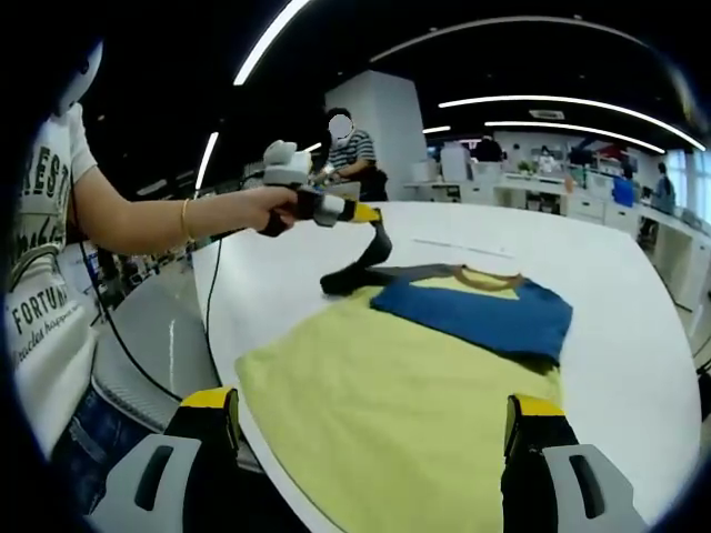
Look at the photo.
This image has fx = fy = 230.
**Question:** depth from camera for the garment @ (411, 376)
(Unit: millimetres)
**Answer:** roughly 239 mm

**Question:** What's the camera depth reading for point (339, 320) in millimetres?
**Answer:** roughly 358 mm

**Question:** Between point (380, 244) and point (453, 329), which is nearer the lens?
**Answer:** point (453, 329)

